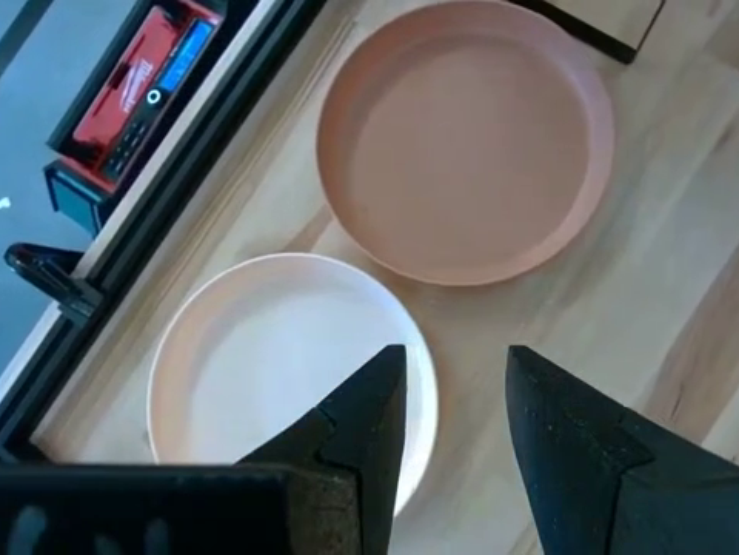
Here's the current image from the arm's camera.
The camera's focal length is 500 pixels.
**Question:** Tell me the distance from the viewpoint to the surface at (613,56). [inches]
**Answer:** Around 12.2 inches.

**Question:** Looking at this photo, what's the depth of the surface at (561,356) in inches?
**Answer:** About 11.7 inches.

**Question:** Measure the straight-line distance from the pale cream plate at (268,363) to the surface at (293,33). [inches]
**Answer:** It's about 9.1 inches.

**Question:** The pale cream plate at (268,363) vs the surface at (137,122), which is nearer the lens?
**Answer:** The pale cream plate at (268,363).

**Question:** Out of the surface at (293,33) and the surface at (668,36), which is closer in?
**Answer:** Closer: the surface at (668,36)

